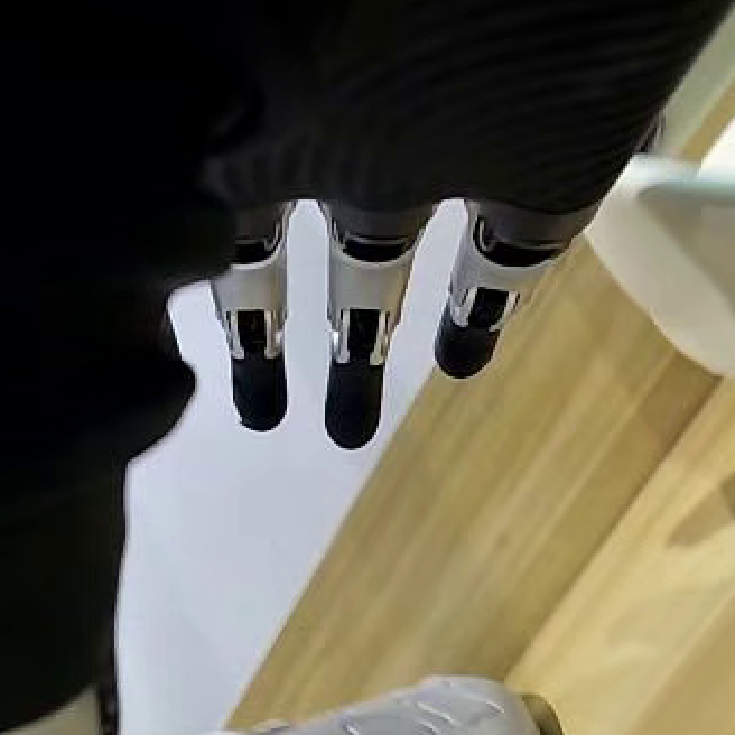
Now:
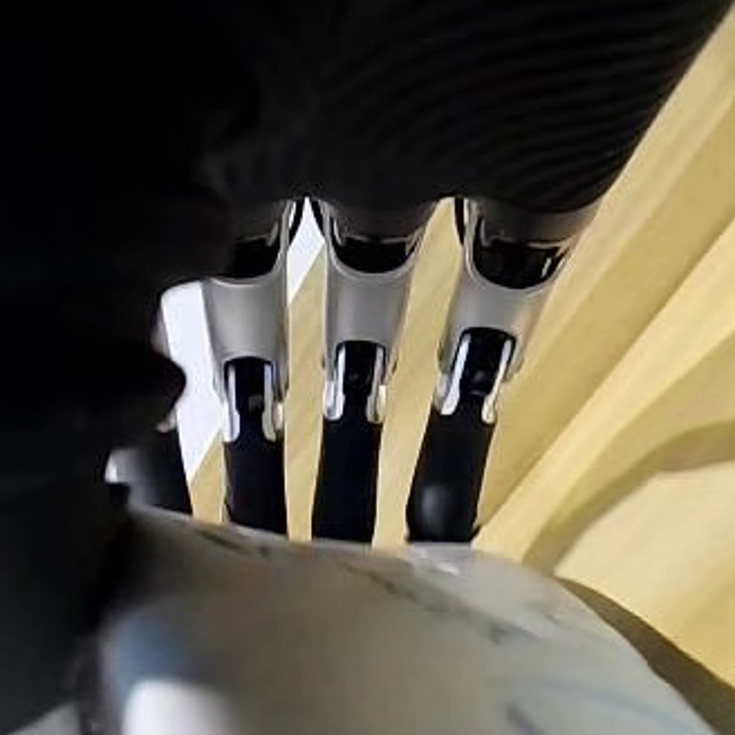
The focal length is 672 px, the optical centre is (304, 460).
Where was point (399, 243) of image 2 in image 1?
on the gripper
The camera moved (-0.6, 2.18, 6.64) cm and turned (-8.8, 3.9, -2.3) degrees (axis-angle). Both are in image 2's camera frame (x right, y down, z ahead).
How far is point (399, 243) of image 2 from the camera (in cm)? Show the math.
In image 1: it moves with the camera, so can't triangulate
Estimated depth ≈ 11.5 cm
